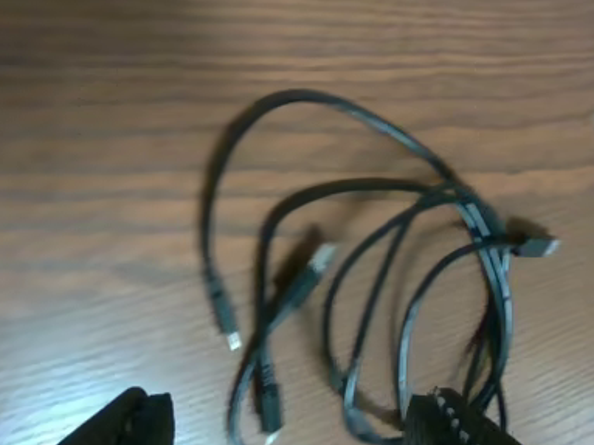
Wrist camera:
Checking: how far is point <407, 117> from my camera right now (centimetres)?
26.3
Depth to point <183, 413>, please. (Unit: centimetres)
21.4
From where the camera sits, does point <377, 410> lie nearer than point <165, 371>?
No
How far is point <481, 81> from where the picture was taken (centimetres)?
28.6
